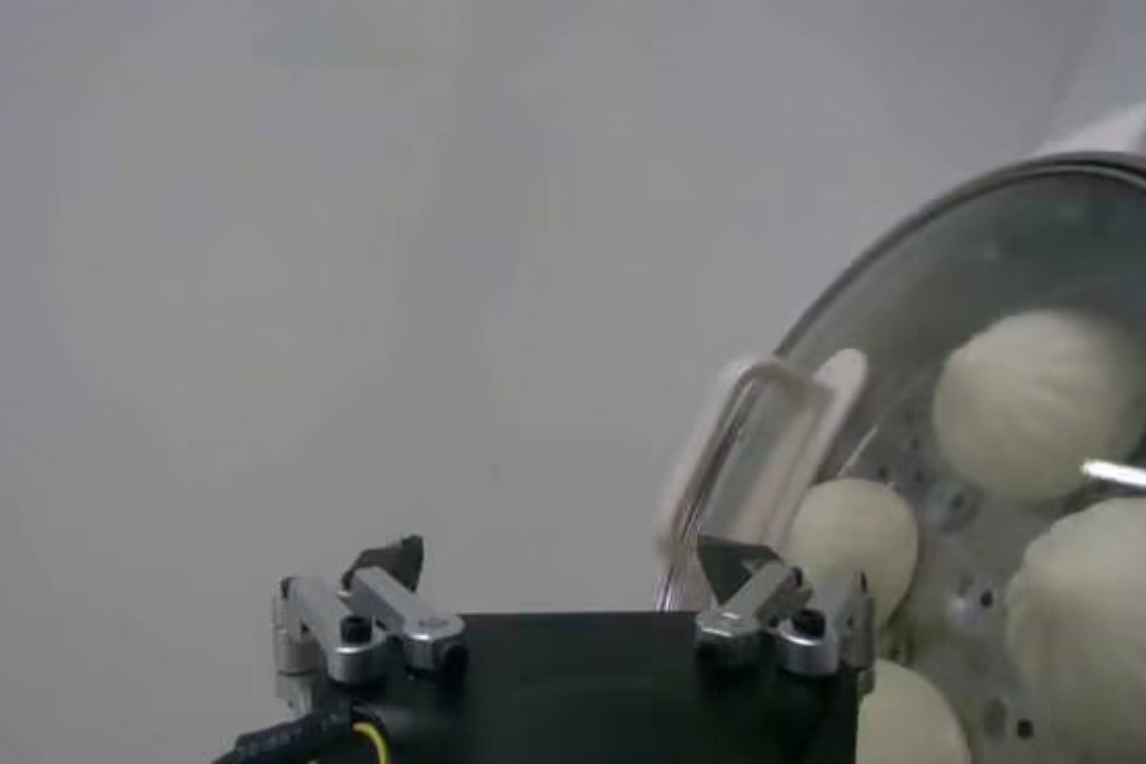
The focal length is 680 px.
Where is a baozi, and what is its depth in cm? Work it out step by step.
Location: (1047, 389)
Edge pixels: (995, 325), (1083, 459)
Size in pixels = sqrt((1083 - 995)^2 + (459 - 325)^2) = 160 px
Physical size: about 5.9 cm
Depth = focal length * physical size / size in pixels = 680 * 5.9 / 160 = 25.1 cm
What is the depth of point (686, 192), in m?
0.60
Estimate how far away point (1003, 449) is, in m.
0.26
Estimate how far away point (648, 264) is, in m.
0.60
